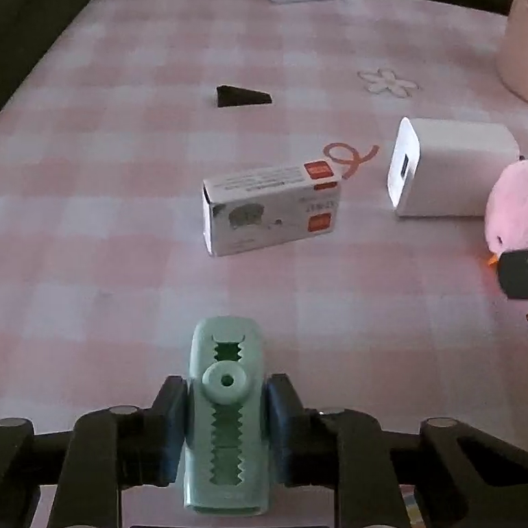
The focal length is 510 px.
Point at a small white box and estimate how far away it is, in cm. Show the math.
Position in the image: (273, 204)
Opposite edges: (204, 219), (339, 192)
Size in the image = √((339 − 204)² + (219 − 192)²) = 138 px
Physical size ≈ 5.5 cm
Depth = focal length × physical size / size in the image = 510 × 5.5 / 138 = 20.3 cm
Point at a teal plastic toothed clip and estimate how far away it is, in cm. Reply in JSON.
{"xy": [228, 446], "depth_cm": 13.3}
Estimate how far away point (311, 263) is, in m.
0.208
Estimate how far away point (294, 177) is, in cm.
19.7
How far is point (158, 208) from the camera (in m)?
0.230
